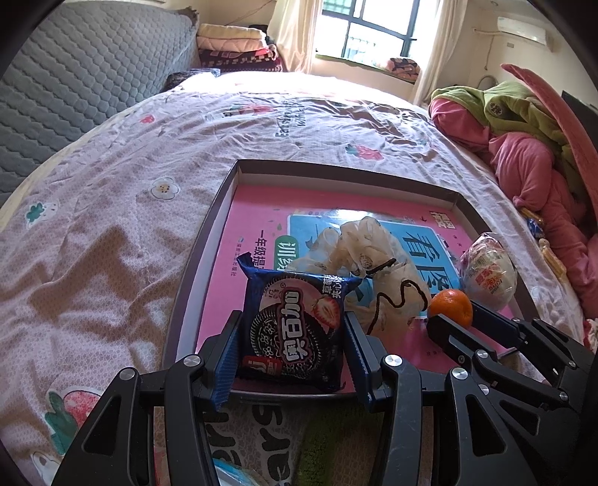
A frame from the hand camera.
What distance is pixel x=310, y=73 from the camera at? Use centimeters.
It's about 189.5 centimeters away.

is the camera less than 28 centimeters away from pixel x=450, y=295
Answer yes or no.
yes

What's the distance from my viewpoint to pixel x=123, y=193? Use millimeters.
199 millimeters from the camera.

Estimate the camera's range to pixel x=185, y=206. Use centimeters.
Its depth is about 20.8 centimeters.

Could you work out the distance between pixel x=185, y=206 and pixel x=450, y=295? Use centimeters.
24.2 centimeters or so.

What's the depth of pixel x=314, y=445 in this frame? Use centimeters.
Around 8.6 centimeters.

